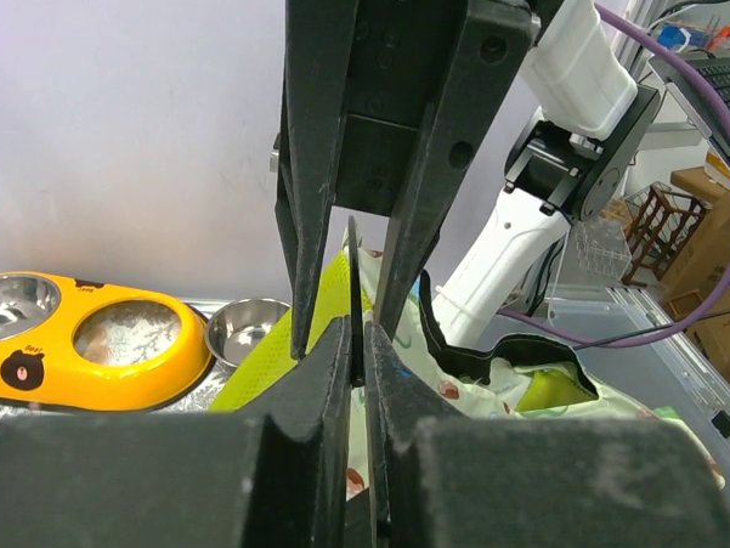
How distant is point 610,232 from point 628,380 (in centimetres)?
194.5

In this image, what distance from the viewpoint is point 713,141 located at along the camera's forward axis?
1.845ft

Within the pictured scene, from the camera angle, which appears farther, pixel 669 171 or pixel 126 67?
pixel 669 171

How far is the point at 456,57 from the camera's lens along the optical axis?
14.3cm

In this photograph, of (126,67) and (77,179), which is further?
(77,179)

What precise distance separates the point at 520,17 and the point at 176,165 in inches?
22.83

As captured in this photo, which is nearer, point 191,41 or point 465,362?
point 465,362

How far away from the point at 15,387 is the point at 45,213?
25.0 centimetres

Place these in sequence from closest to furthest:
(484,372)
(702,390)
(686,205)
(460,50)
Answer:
(460,50) → (484,372) → (702,390) → (686,205)

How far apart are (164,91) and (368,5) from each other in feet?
1.70

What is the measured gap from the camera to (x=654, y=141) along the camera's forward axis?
70.2 centimetres

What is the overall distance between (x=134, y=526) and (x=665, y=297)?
2.44m

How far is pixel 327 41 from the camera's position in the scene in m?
0.14

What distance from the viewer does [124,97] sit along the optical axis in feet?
1.90

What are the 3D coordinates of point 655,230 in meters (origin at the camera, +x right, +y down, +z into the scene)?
(1.450, -0.218, 2.362)

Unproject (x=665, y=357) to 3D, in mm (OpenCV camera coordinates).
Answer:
(496, 138, 780)

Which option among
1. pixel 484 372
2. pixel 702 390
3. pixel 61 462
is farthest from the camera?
pixel 702 390

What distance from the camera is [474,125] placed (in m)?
0.15

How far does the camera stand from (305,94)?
0.15m

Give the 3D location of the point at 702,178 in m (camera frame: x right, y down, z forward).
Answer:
(1.534, -0.435, 2.144)

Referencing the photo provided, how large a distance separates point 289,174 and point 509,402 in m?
0.32

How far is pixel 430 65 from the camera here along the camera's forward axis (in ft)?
0.51

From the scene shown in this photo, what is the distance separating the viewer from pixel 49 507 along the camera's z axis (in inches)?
1.18
